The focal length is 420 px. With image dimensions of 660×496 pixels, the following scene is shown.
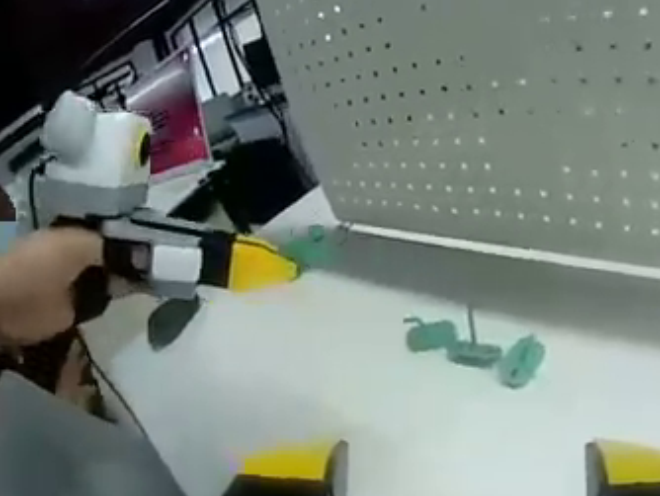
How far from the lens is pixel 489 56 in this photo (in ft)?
0.957

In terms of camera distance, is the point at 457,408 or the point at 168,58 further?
the point at 168,58

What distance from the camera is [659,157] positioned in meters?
0.229

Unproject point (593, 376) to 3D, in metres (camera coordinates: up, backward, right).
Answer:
(-0.094, -0.243, 0.181)

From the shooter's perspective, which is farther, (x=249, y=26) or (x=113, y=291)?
(x=249, y=26)

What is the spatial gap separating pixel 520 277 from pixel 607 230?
97 mm

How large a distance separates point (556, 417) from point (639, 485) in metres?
0.205

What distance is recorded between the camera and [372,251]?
1.688 ft

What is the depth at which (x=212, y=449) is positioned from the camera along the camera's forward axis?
0.346 meters

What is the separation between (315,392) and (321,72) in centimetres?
33.4

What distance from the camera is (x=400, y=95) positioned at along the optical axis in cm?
38.5

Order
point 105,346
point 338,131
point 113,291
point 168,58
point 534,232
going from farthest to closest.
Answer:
point 168,58
point 105,346
point 338,131
point 534,232
point 113,291

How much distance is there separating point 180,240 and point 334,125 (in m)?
0.290

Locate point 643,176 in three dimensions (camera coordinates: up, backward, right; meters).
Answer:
(0.056, -0.247, 0.231)

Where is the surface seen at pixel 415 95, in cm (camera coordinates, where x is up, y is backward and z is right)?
(14.4, -37.1, 7.5)

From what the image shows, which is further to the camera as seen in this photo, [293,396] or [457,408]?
[293,396]

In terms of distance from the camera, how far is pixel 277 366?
0.407 metres

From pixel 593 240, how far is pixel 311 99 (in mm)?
355

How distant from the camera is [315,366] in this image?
38.5 cm

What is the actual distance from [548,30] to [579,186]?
0.134m

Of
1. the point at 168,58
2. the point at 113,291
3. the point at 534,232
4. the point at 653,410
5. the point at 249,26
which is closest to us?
the point at 653,410

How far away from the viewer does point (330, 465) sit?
4.01 inches

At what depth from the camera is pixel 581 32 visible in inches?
8.82
